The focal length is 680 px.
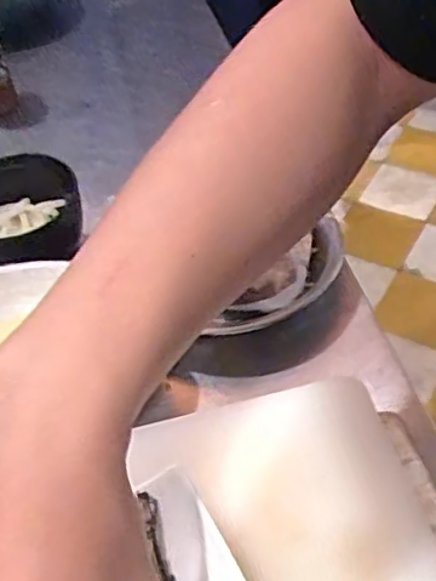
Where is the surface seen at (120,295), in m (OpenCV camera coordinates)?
(-0.035, 0.002, 0.244)

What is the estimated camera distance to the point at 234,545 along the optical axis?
31.4 cm

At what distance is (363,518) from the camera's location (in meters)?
0.335

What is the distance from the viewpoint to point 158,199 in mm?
271

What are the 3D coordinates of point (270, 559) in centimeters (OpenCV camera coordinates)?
(2.5, 12.8, 31.2)

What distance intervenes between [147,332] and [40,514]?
2.72 inches

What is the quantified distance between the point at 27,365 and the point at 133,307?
0.134 feet

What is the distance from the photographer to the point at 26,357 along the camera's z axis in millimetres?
232

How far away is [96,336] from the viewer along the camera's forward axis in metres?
0.234

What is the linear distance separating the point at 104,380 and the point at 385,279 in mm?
1382

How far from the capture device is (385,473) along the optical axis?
0.362m

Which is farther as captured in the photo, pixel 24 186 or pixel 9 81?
pixel 9 81

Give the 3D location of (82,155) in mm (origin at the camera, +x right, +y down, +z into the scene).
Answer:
(-124, -123, 644)

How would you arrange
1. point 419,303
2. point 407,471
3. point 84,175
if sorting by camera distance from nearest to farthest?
1. point 407,471
2. point 84,175
3. point 419,303

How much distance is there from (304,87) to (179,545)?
215 millimetres

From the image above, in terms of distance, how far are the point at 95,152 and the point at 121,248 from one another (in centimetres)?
41.1

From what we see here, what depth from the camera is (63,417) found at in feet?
0.731

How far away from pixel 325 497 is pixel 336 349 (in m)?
0.143

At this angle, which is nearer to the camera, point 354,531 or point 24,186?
point 354,531

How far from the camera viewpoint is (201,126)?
27.4cm

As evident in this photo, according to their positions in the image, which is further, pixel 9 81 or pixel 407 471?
pixel 9 81

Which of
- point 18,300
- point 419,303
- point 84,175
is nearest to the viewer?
point 18,300

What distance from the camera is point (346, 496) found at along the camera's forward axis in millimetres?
343
